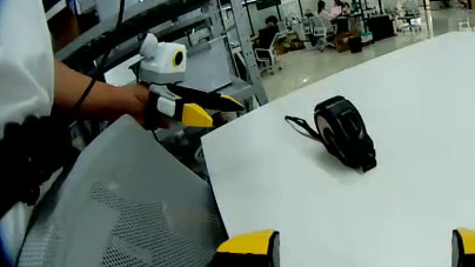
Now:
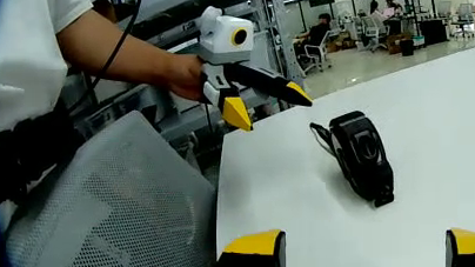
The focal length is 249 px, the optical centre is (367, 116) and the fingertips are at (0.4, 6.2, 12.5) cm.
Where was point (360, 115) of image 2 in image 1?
[341, 99]
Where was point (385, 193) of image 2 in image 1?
[369, 160]
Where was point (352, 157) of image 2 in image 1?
[339, 132]
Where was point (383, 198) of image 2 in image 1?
[367, 164]
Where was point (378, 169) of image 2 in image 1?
[360, 141]
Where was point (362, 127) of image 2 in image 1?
[346, 107]
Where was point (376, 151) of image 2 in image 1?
[359, 125]
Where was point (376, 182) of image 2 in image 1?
[360, 153]
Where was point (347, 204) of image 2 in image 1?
[336, 173]
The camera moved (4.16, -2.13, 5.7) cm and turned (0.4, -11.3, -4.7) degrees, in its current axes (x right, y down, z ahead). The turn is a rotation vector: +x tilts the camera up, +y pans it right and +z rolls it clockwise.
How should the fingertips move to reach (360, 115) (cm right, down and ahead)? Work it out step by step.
Match in image 1: (341, 99)
Lens distortion: small
Without the rotation = (341, 99) rotated by (-0.4, 11.3, 4.7) degrees = (392, 101)
Shift in x = 392 − 360 = 32 px
Pixels from centre = 392 − 367 = 25 px
Depth = (focal length × move right − pixels from centre × move ahead) / shift = (249 × 4.16 − 25 × 5.7) / 32 = (1035.84 − 142.5) / 32 = 893.34 / 32 = 27.9 cm
Right of the camera = (x − centre x) × depth / focal length = (360 − 367) × 27.9 / 249 = -0.8 cm
Down from the camera = (y − centre y) × depth / focal length = (115 − 116) × 27.9 / 249 = -0.1 cm
Offset = (right, down, depth) − fingertips = (-0.8, -0.1, 27.9) − (0.4, 6.2, 12.5) = (-1.2, -6.3, 15.4) cm
Is that point where the fingertips would close? no
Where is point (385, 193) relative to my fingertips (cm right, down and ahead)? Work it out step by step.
Match in image 1: (369, 160)
Lens distortion: small
Without the rotation = (369, 160) rotated by (-0.4, 11.3, 4.7) degrees = (415, 165)
Shift in x = 415 − 385 = 30 px
Pixels from centre = 415 − 367 = 48 px
Depth = (focal length × move right − pixels from centre × move ahead) / shift = (249 × 4.16 − 48 × 5.7) / 30 = (1035.84 − 273.6) / 30 = 762.24 / 30 = 25.4 cm
Right of the camera ≈ 1.9 cm
Down from the camera ≈ 8.1 cm
Offset = (right, down, depth) − fingertips = (1.9, 8.1, 25.4) − (0.4, 6.2, 12.5) = (1.5, 1.9, 12.9) cm
Is that point where the fingertips would close? no
